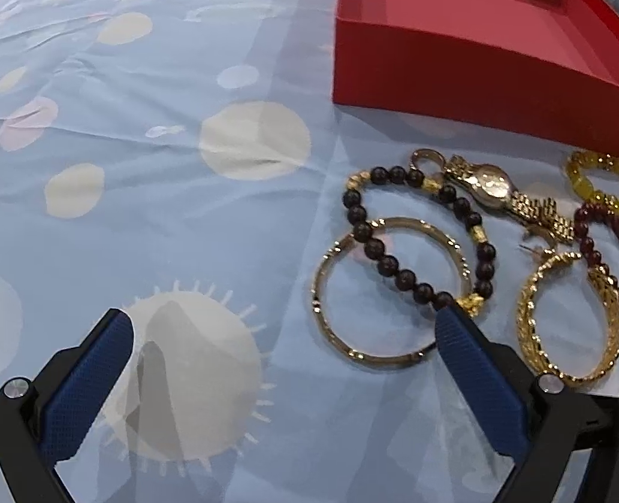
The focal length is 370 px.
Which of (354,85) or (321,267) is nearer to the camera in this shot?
(321,267)

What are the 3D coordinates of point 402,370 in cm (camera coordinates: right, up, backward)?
(3.2, -4.2, -12.0)

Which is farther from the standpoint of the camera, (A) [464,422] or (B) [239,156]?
(B) [239,156]

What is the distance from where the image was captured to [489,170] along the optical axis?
15.3 cm

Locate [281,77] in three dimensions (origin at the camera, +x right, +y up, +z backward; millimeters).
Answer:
(-15, 94, -184)

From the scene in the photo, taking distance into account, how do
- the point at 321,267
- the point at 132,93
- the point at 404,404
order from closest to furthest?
the point at 404,404 < the point at 321,267 < the point at 132,93

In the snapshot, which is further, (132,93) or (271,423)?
(132,93)

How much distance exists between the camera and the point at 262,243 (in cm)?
14.0

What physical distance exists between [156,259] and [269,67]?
126mm

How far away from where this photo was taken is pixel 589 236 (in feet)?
0.465

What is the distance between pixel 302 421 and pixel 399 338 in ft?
0.143

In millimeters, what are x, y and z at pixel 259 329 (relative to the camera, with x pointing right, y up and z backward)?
(-17, -27, -125)

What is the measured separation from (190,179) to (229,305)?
60 mm

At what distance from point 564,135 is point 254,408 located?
0.202 meters

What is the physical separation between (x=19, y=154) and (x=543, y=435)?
25.4 cm

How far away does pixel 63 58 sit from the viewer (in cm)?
20.1

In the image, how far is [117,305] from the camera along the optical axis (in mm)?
126

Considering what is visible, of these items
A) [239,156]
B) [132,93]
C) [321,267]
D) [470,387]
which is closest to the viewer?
[470,387]

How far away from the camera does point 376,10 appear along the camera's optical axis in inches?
8.77

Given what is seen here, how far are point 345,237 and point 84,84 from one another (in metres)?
0.190

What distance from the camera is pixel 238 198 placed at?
0.149 m

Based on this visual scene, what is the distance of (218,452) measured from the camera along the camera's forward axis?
0.106 m

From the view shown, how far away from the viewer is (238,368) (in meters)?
0.119
